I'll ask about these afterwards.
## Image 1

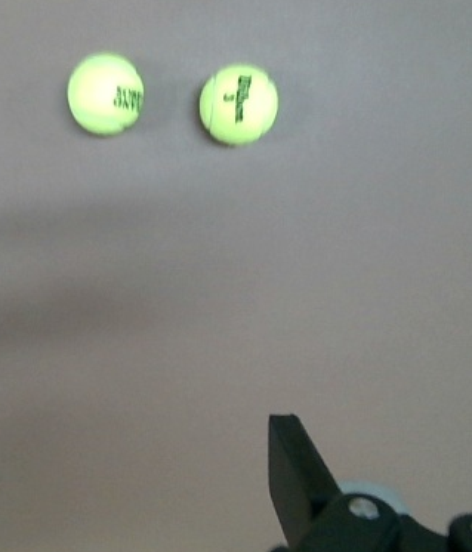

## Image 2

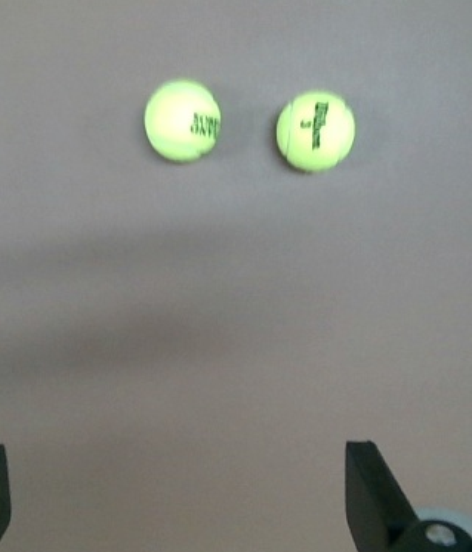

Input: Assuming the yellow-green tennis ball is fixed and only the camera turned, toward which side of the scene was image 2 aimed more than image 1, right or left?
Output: left
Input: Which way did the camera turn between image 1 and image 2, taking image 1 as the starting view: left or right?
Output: left
